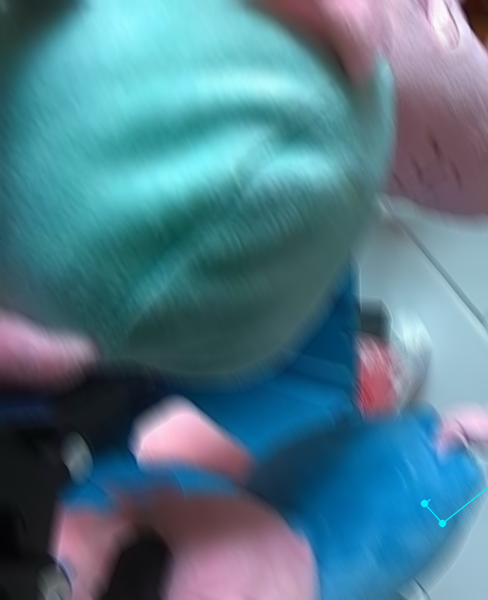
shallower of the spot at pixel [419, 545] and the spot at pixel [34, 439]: spot at pixel [34, 439]
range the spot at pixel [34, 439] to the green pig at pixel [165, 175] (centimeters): 5
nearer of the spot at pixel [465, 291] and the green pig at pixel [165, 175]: green pig at pixel [165, 175]
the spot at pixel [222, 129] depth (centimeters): 8
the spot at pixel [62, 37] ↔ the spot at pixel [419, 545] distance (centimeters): 19
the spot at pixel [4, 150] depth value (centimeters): 7
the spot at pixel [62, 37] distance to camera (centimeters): 7
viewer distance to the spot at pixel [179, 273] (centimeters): 8
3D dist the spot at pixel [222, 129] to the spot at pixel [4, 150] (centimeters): 4
